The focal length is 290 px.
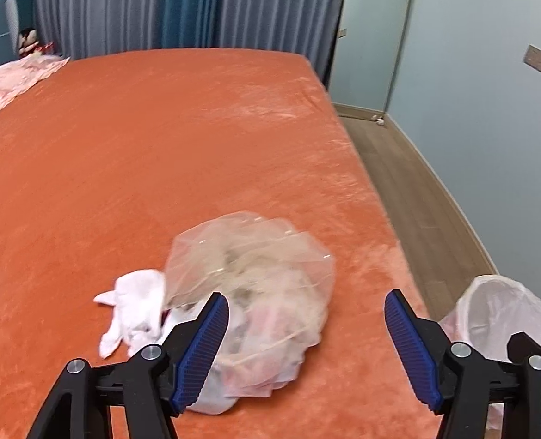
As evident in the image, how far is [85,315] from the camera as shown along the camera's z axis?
0.970 ft

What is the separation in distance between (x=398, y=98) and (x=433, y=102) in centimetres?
44.3

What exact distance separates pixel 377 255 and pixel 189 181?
342mm

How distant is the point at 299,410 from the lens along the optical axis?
24.8 cm

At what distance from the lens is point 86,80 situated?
91.6 centimetres

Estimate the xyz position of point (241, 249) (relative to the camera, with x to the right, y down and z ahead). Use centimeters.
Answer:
(-3.2, 3.3, 30.5)

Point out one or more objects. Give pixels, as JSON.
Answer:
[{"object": "blurred clear bag", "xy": [257, 288]}]

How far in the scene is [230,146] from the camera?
0.588 metres

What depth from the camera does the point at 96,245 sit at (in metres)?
0.374

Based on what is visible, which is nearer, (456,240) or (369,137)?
(456,240)

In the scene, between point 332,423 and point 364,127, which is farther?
point 364,127

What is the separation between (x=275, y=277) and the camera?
0.970 feet

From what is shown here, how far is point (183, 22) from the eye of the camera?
1.493m

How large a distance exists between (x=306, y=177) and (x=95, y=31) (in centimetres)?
206.7

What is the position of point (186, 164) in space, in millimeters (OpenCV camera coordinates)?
(-165, -107, 532)

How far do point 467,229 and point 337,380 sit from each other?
1.225 m

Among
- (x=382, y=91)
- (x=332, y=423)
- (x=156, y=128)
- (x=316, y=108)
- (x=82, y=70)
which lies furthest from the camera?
(x=382, y=91)

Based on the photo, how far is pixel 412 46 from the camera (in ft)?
4.968
